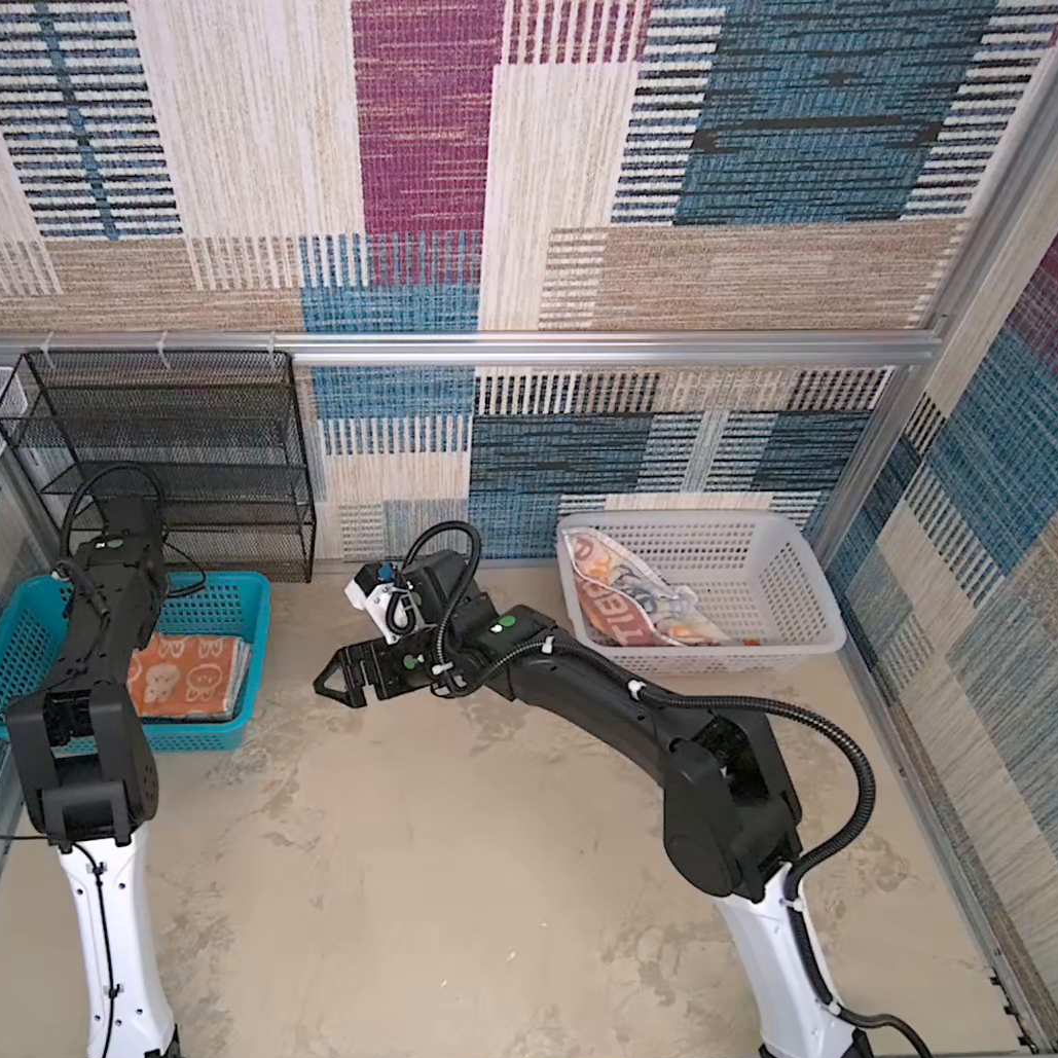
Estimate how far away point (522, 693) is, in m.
0.700
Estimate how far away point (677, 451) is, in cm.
112.2
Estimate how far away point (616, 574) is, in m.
1.170
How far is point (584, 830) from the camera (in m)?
0.939
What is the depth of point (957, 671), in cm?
96.2
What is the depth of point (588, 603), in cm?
112.2
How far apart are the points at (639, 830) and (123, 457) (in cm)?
86.0
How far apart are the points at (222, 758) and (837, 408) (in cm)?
95.2
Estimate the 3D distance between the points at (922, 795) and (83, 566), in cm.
105.9
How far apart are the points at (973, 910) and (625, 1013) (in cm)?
46.5
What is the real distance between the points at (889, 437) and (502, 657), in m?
0.745
